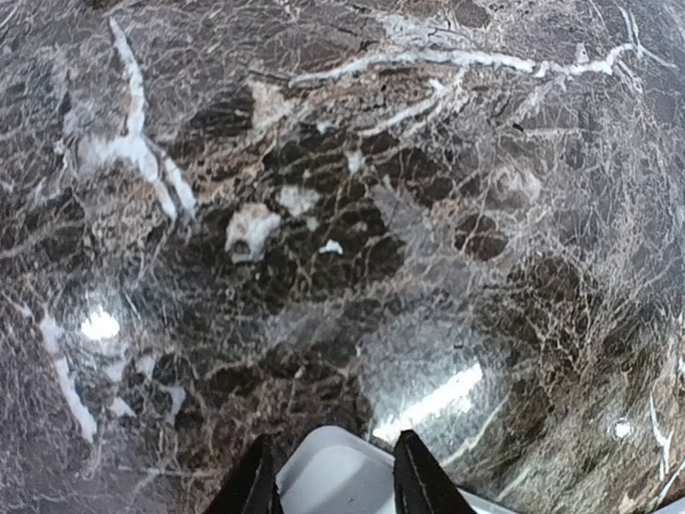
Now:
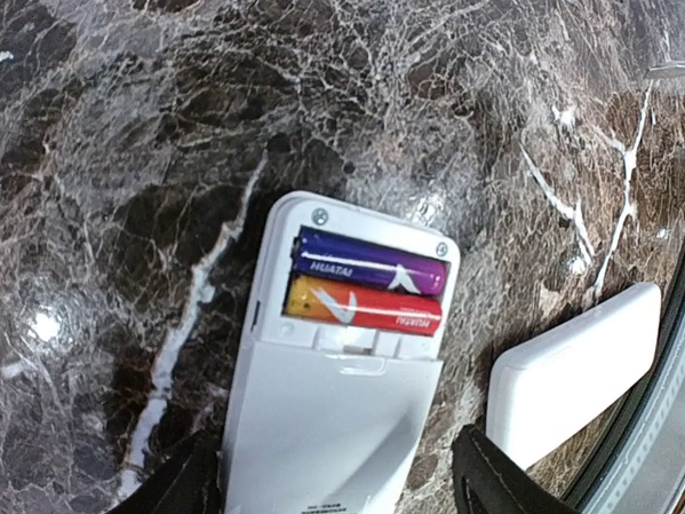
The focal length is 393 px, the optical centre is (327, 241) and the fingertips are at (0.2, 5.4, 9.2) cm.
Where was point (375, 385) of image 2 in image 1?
out of view
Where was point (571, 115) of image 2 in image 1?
out of view
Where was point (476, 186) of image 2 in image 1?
[614, 423]
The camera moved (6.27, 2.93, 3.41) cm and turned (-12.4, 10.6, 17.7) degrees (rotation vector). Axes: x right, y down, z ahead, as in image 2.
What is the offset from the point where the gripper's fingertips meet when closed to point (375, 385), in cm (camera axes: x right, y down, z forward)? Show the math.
Same point in image 1: out of view, so can't triangulate
Depth by eye ≈ 9.5 cm
Right of the camera = (x - centre x) * depth / focal length = (375 - 327) * 9.5 / 393 = 1.2 cm
Down from the camera = (y - centre y) * depth / focal length = (385 - 241) * 9.5 / 393 = 3.5 cm
From the fingertips = (right, down, depth) - fingertips = (1.2, 3.5, 9.5) - (0.2, 5.4, 9.2) = (1.0, -1.9, 0.3) cm
Between the fingers? maybe
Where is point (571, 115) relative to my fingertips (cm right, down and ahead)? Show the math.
Same point in image 1: out of view, so can't triangulate
Depth by eye ≈ 14.4 cm
Right of the camera ≈ 10.8 cm
Down from the camera ≈ -5.6 cm
From the fingertips = (right, down, depth) - fingertips = (10.8, -5.6, 14.4) - (0.2, 5.4, 9.2) = (10.6, -11.0, 5.2) cm
Between the fingers? no
